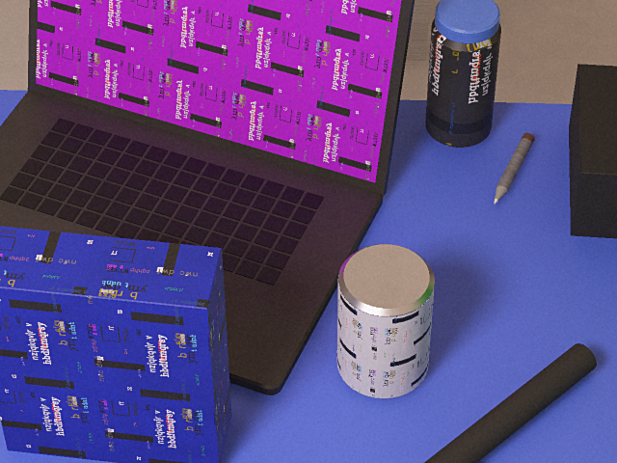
Q: From this vantage point, how far off is the can at (385, 320)? [meters] Answer in a sentence.
A: The can at (385, 320) appears at a camera distance of 1.31m.
Q: Give me the depth of the laptop at (215, 144). [meters] Answer in a sentence.
A: In this image, the depth of the laptop at (215, 144) is roughly 1.56m.
Q: what's the real distance the jar at (463, 71) to the laptop at (215, 144)
[meters] Answer in a sentence.
A: The straight-line distance between the jar at (463, 71) and the laptop at (215, 144) is 0.23m.
Q: Depth to the jar at (463, 71), please. [meters] Answer in a sentence.
A: Relative to the camera, the jar at (463, 71) sits at a depth of 1.50m.
Q: Which object, the spot at (114, 3) or the spot at (19, 259), has more distance to the camera? Answer in a sentence.
A: Of the spot at (114, 3) and the spot at (19, 259), the more remote from the camera is the spot at (114, 3).
Q: How far from the camera would you say the marker at (514, 166) is? [meters] Answer in a sentence.
A: From the lens, the marker at (514, 166) is about 1.54m away.
Q: At what distance from the camera does the spot at (367, 57) appear? [meters] Answer in a sentence.
A: The camera sees the spot at (367, 57) at a depth of 1.46m.
Q: How far is the can at (385, 320) from the marker at (514, 166)? [meters] Tell me briefly.
A: Straight-line distance, the can at (385, 320) to the marker at (514, 166): 0.30m.
